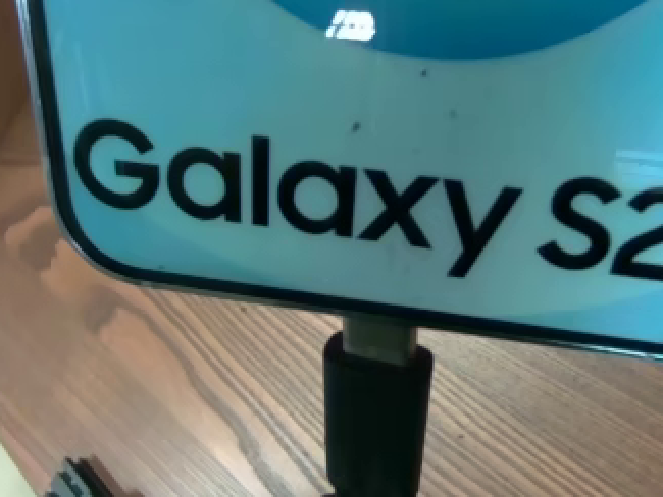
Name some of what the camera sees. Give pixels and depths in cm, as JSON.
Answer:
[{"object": "charger", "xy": [374, 404], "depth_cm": 7.9}]

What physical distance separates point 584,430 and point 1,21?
726 mm

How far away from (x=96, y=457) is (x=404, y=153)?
559 millimetres

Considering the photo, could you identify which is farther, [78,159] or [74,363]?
[74,363]

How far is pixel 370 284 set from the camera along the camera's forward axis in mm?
71

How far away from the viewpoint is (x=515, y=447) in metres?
0.367

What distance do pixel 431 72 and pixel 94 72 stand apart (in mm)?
32

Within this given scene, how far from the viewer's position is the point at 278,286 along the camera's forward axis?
0.072m

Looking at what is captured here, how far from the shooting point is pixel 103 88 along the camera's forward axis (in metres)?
0.067

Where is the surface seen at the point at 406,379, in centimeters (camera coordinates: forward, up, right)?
(7.7, -1.6, 0.9)

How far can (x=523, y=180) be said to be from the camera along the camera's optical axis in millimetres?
62

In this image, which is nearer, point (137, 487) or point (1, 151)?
point (137, 487)

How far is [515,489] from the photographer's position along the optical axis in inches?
14.14

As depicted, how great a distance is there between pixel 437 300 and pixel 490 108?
21 millimetres

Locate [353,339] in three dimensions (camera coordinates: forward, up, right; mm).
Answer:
(78, -11, 3)

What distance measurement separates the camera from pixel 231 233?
0.071 m

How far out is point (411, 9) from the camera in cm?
5.9

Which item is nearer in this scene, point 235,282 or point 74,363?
point 235,282
